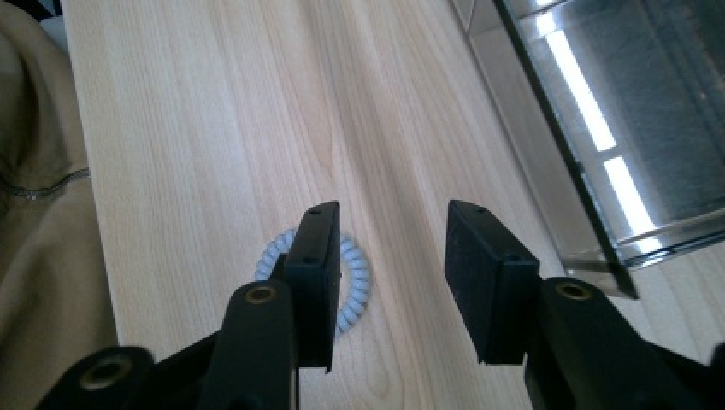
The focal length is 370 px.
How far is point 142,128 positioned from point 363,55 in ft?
0.396

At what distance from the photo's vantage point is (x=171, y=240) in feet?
0.598

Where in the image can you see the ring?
(354, 282)

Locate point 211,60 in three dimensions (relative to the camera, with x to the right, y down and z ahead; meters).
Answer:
(-0.080, -0.076, 0.195)

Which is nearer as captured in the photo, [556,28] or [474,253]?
[474,253]

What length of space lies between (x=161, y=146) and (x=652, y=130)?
23.7cm

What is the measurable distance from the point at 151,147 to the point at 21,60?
154mm

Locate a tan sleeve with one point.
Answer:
[38, 195]

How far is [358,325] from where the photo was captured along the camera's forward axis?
6.59 inches

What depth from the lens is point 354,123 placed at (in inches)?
7.15

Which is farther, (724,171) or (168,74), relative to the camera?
(168,74)

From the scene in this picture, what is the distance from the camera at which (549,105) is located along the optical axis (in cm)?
7.9

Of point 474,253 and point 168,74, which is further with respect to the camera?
point 168,74

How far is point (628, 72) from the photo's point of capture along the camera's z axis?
17.4 centimetres

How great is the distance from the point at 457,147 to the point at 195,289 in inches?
5.58

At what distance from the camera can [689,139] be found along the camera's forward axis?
167mm

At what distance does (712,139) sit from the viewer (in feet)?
0.544

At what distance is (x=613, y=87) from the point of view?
17.3cm

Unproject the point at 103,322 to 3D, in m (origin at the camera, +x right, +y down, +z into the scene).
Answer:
(-0.148, 0.067, 0.212)
